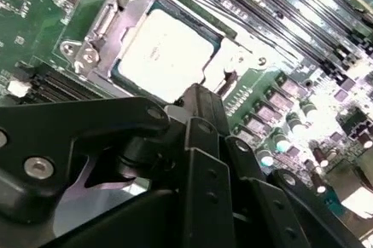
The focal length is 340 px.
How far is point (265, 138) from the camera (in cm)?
22.1
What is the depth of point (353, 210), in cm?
21.1
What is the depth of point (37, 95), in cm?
20.3
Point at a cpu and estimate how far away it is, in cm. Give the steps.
Pixel: (159, 53)
Edges: (146, 91), (187, 25)
Apparent span = √((187 − 146)² + (91 − 25)²) = 78 px
Physical span ≈ 4.4 cm
Depth = focal length × physical span ÷ apparent span = 340 × 4.4 ÷ 78 = 19.2 cm
